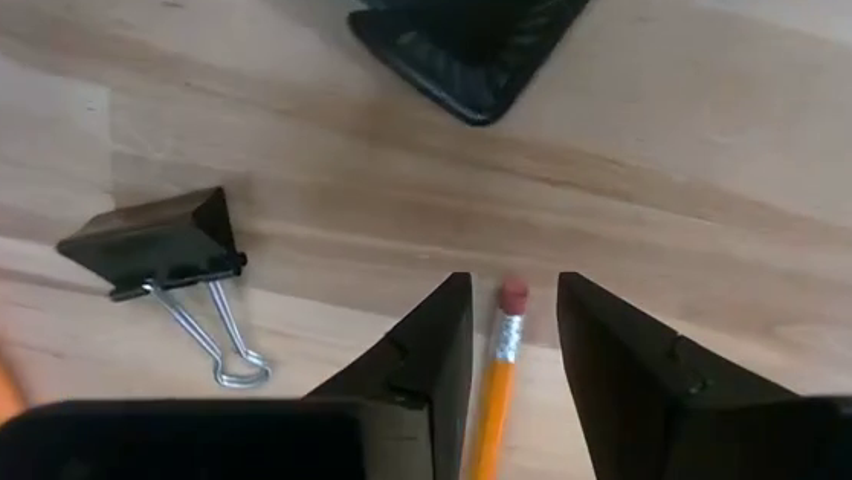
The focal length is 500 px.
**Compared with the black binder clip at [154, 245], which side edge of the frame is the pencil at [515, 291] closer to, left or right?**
Right

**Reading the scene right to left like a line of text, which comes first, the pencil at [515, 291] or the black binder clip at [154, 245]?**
The pencil

